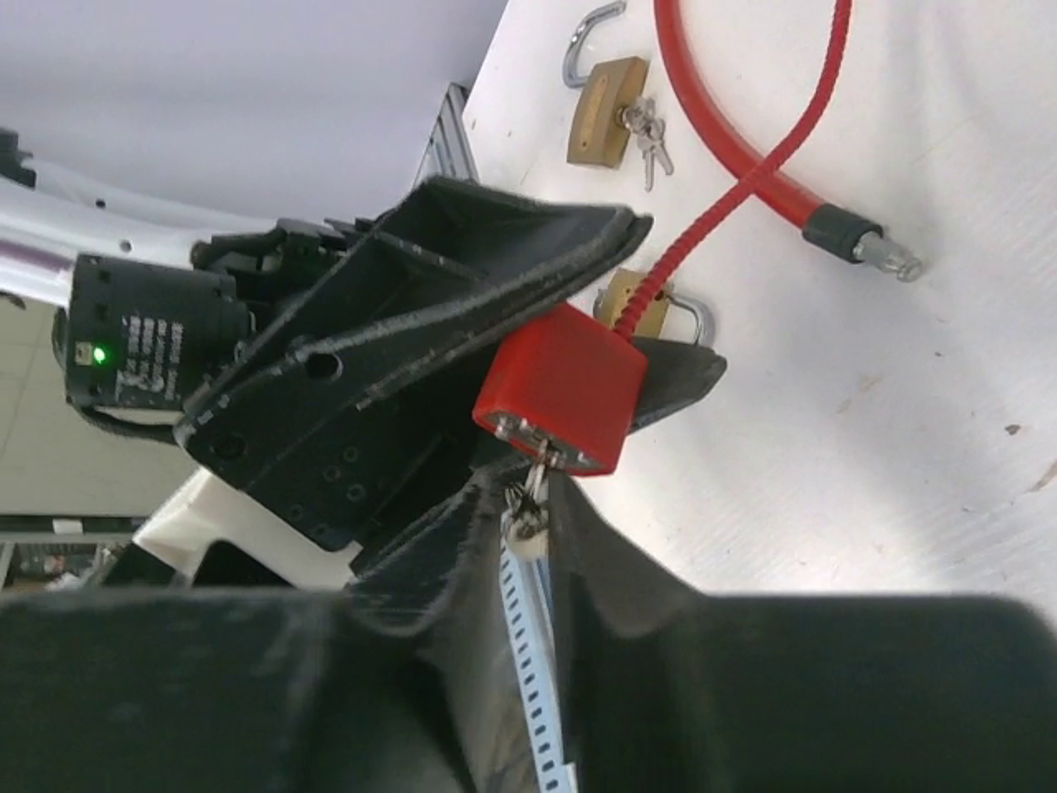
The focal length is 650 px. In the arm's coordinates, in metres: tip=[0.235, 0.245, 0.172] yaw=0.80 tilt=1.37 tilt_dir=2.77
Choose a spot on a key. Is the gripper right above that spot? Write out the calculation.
Key: pixel (532, 486)
Where the gripper would land: (927, 505)
Gap right in the image ≈ 0.006 m, after correcting for the viewing angle (in raw pixels, the point is left of the landing spot)
Gap up in the image ≈ -0.002 m
Image right, in the arm's axes = (cos(yaw), sin(yaw)) = (cos(0.80), sin(0.80)) = (0.697, 0.717)
Image up, in the arm's axes = (-sin(yaw), cos(yaw)) = (-0.717, 0.697)
Move = gap right · image right + gap up · image up = 0.006 · (0.697, 0.717) + (-0.002) · (-0.717, 0.697) = (0.006, 0.003) m
New position = tip + move = (0.235, 0.245) + (0.006, 0.003) = (0.241, 0.248) m
Length of the move = √(0.006² + 0.003²) = 0.007 m
Lined up (within 0.02 m)? 0.007 < 0.02, so yes
